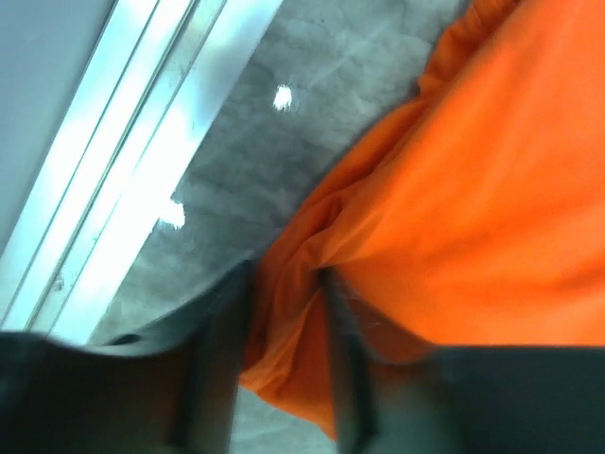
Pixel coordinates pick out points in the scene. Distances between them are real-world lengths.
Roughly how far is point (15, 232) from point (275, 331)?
4.05 inches

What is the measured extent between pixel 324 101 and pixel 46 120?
95 mm

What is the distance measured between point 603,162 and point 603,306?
0.219 feet

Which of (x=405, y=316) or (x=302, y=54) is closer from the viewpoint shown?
(x=302, y=54)

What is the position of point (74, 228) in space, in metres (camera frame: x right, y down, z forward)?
(-0.086, 0.000, 0.139)

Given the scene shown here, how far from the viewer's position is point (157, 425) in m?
0.062

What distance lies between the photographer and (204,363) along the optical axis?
0.082m

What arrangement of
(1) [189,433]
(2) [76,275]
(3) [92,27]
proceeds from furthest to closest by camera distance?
(2) [76,275] > (3) [92,27] > (1) [189,433]

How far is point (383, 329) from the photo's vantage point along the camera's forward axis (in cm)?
8.4

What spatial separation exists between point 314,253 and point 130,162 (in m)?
0.073

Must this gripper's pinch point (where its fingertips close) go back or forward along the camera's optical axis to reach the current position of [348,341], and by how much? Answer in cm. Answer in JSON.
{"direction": "back", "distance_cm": 7.3}

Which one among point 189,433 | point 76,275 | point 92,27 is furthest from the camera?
point 76,275

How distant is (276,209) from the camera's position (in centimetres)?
14.6

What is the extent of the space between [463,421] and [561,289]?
16.1 cm

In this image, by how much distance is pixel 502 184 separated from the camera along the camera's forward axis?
0.458ft

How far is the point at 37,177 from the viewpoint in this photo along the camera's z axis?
132 mm

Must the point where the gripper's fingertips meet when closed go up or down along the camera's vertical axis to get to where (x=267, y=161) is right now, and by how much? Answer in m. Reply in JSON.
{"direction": "up", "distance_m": 0.043}

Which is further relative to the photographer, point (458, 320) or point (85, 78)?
point (458, 320)

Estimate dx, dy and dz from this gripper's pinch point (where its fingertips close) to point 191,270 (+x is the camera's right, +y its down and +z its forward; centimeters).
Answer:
(-3.9, -0.1, 0.1)

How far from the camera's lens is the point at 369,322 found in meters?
0.089

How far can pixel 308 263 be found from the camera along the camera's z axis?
0.136m

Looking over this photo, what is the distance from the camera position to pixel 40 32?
10.7cm

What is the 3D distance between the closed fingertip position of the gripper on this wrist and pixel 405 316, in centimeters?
5.2

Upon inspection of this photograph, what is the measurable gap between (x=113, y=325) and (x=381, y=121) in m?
0.136

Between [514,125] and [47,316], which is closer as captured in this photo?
[514,125]

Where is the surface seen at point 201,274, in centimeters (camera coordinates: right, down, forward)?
(-4.1, 1.9, 15.2)

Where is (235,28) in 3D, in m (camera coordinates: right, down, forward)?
(-0.021, -0.065, 0.120)
